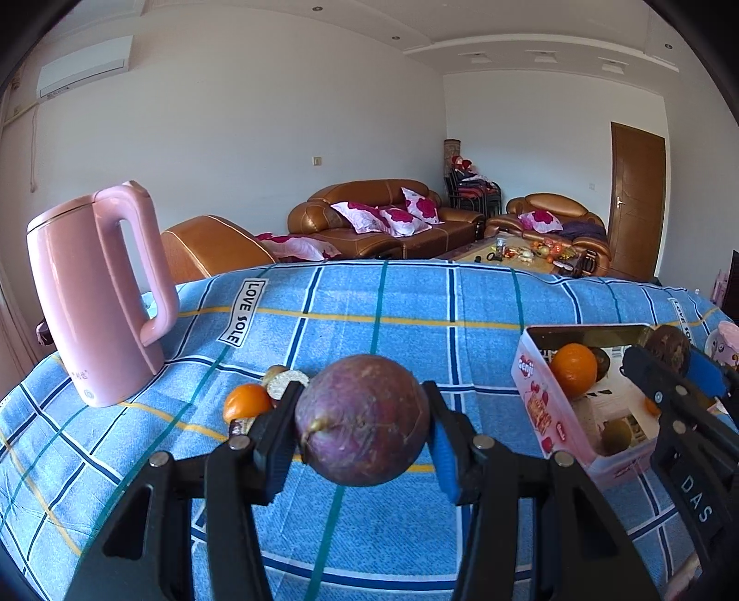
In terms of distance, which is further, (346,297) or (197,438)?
(346,297)

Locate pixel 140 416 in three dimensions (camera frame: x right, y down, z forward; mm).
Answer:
(-202, 91, 188)

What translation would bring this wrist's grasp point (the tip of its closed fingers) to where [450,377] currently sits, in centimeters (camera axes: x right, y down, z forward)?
(7.9, 1.9, 10.6)

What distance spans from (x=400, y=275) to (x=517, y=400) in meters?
0.181

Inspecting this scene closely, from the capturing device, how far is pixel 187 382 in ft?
0.776

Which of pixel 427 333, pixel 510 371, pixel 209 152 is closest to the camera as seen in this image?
pixel 510 371

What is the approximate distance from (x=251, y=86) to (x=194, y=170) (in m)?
0.897

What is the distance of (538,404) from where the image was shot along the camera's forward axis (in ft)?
0.577

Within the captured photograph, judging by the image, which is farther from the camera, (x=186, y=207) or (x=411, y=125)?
(x=411, y=125)

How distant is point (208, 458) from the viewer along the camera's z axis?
6.2cm

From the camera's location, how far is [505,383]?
22.6 centimetres

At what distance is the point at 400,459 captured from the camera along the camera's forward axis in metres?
0.077

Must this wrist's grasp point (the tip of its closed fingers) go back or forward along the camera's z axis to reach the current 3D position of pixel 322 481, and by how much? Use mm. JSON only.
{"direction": "forward", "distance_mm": 27}

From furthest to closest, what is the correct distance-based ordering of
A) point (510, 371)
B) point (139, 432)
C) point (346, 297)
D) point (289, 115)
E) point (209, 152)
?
point (289, 115) > point (209, 152) > point (346, 297) > point (510, 371) > point (139, 432)

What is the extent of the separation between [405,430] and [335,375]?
0.027 meters

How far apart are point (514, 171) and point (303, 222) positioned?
310.0 cm

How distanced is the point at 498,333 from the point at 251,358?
0.253 metres

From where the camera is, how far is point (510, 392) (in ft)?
0.708

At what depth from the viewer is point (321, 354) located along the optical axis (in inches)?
10.66

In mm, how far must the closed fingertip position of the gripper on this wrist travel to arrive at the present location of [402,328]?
159

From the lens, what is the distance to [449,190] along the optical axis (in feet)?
11.642

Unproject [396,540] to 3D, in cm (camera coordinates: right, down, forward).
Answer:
(1.9, 12.2, 11.8)

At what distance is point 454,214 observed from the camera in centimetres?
307.0

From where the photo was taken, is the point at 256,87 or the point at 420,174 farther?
the point at 420,174

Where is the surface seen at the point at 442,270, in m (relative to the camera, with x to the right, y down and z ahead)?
(0.093, -0.053, 0.312)

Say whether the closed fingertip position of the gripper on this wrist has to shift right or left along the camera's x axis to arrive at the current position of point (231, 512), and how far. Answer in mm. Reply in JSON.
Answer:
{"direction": "left", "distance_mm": 28}

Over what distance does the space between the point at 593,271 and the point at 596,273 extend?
1.94 inches
